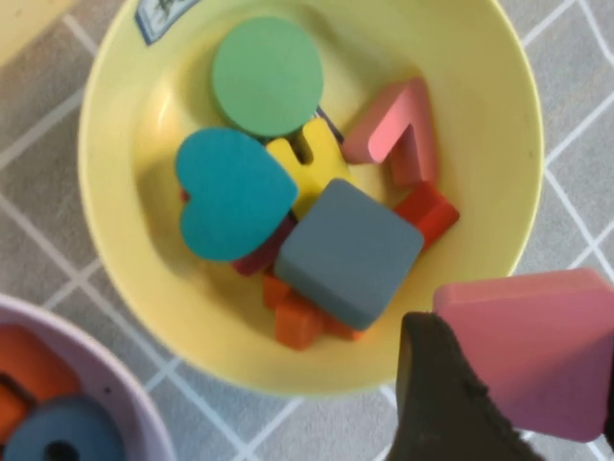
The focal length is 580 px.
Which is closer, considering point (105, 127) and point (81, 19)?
point (105, 127)

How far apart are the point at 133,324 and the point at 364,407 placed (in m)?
0.08

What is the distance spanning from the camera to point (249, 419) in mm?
192

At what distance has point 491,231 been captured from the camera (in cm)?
17.1

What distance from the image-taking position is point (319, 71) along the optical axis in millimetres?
170

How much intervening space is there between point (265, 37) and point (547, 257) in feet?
0.42

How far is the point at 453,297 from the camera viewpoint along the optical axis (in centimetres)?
11.4

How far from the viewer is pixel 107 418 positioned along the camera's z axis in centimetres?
16.8

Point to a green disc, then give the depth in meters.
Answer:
[266, 76], 0.167 meters

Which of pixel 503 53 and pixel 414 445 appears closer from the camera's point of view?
pixel 414 445

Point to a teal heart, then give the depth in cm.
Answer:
(229, 192), 15.8 cm

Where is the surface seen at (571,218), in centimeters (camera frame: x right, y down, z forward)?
(9.6, -0.6, 21.5)

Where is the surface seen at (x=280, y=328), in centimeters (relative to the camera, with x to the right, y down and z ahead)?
(-0.8, 2.6, 16.4)

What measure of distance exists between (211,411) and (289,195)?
0.253ft

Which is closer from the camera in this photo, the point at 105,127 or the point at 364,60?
the point at 105,127

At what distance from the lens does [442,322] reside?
0.361ft

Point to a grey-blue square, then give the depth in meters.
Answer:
[351,253], 0.155 meters

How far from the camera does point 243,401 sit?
0.19 metres

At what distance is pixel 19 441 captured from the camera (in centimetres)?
15.7

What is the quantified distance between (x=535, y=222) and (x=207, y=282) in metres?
0.12
